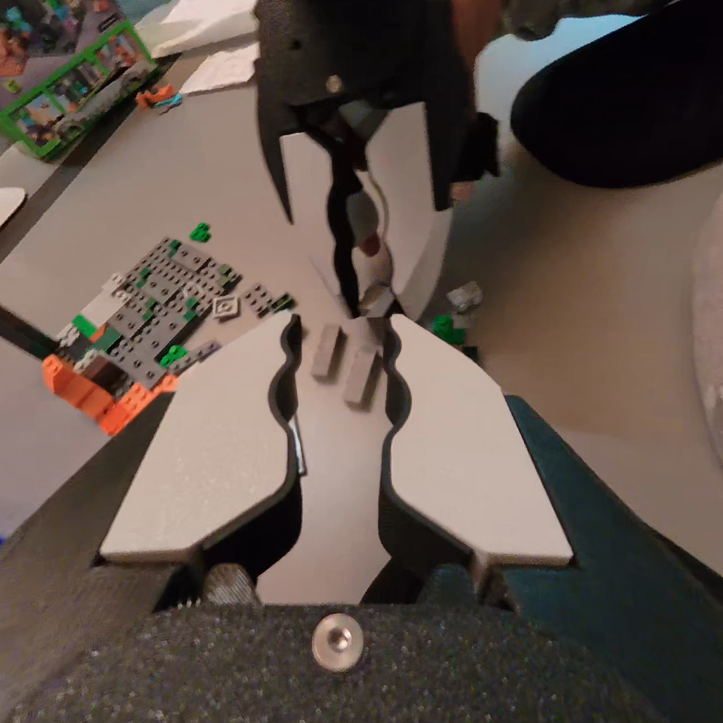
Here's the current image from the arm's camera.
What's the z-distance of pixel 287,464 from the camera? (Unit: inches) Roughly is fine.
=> About 3 inches
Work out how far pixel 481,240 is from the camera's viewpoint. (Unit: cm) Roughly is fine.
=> About 25 centimetres
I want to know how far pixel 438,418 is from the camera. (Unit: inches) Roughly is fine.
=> About 3 inches
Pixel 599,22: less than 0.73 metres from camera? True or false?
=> True
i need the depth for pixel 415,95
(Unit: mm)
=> About 159 millimetres
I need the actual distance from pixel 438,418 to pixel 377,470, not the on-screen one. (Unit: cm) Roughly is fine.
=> About 12 centimetres
